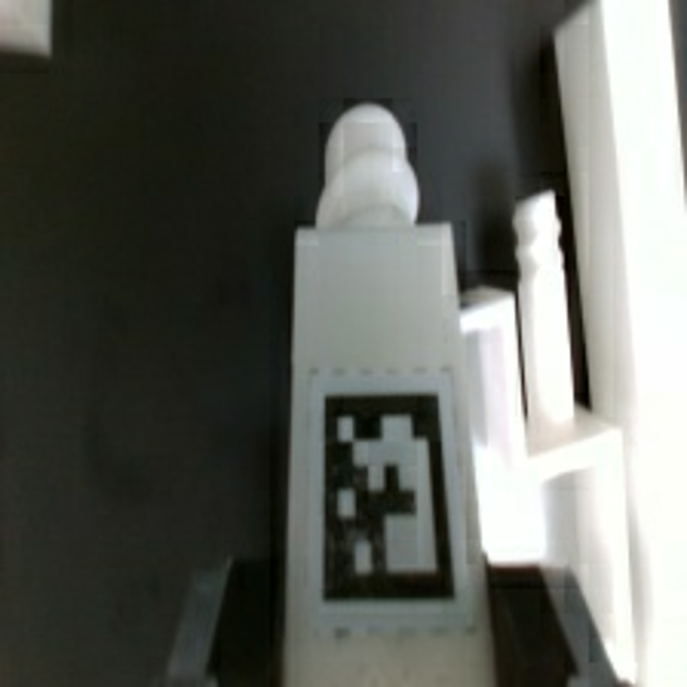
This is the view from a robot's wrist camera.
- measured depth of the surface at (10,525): 17cm.
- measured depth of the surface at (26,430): 17cm.
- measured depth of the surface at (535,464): 15cm.
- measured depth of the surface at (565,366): 16cm.
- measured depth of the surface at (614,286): 16cm.
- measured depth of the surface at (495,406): 16cm.
